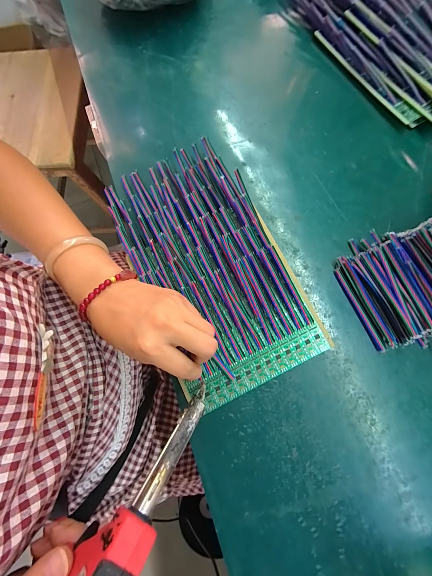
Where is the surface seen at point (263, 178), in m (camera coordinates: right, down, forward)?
(0.061, -0.139, 0.304)

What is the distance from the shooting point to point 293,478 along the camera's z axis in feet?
0.761

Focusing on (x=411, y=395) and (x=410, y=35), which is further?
(x=410, y=35)

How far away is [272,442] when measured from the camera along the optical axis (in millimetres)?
240

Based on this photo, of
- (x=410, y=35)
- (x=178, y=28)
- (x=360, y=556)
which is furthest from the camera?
(x=178, y=28)

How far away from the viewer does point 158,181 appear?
0.978 ft

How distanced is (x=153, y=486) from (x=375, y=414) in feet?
0.713

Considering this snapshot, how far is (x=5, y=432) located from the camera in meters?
0.152

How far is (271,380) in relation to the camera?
0.827ft

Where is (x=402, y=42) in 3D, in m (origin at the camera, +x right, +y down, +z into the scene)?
(0.234, -0.308, 0.301)

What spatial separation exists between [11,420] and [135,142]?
0.326 metres

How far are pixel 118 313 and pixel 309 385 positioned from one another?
0.205 m

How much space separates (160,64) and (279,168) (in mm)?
243

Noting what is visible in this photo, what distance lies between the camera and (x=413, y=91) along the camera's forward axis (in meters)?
0.307

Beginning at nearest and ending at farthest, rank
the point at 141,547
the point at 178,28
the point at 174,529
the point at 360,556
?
1. the point at 141,547
2. the point at 360,556
3. the point at 178,28
4. the point at 174,529

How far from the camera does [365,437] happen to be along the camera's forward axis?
0.238 m

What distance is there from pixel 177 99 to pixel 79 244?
256 millimetres

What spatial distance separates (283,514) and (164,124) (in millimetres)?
463

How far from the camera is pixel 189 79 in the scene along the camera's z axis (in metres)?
0.345

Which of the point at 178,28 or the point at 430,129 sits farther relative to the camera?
the point at 178,28

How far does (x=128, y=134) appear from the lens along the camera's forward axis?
1.049 ft

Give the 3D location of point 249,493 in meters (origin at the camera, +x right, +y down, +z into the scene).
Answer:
(0.033, 0.197, 0.230)

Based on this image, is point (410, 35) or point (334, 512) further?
point (410, 35)
